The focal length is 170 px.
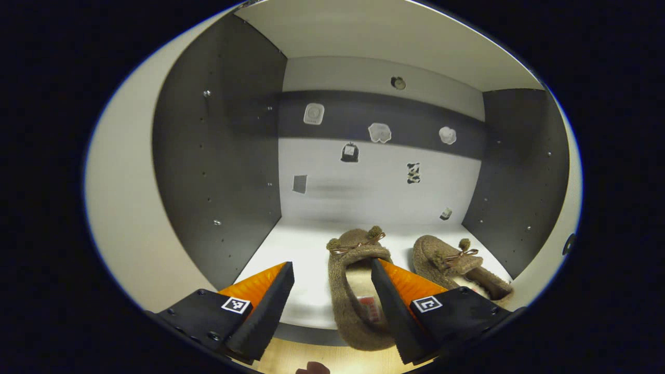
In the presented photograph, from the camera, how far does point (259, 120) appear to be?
0.776ft

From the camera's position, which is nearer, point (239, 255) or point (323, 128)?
point (239, 255)

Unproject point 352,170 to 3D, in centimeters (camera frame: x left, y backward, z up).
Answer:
(-4.5, -34.7, 4.7)

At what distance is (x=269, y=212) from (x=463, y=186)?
0.473 metres

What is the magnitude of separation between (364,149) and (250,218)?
0.261 m

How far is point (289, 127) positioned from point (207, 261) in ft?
1.012

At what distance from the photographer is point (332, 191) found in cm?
37.3

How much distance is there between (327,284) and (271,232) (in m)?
0.184

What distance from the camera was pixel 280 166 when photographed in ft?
1.178

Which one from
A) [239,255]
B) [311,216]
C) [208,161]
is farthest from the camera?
[311,216]

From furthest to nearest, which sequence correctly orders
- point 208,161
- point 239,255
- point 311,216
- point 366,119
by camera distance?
point 311,216 > point 366,119 > point 239,255 > point 208,161

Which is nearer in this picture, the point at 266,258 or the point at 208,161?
the point at 208,161

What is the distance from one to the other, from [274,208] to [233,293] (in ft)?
0.950

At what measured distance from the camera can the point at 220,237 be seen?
0.167 metres

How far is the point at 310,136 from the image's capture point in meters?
0.323

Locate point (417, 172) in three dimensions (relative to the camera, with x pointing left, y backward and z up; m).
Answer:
(-0.191, -0.330, 0.045)

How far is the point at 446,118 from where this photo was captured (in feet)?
0.875

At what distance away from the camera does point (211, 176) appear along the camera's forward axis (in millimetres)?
149

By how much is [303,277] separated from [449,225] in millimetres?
398

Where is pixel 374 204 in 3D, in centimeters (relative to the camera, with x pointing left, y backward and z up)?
(-10.1, -37.5, -3.7)

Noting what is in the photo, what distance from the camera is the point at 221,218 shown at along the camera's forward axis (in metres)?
0.172

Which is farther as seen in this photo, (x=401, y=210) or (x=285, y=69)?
(x=401, y=210)

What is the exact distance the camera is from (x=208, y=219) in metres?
0.145
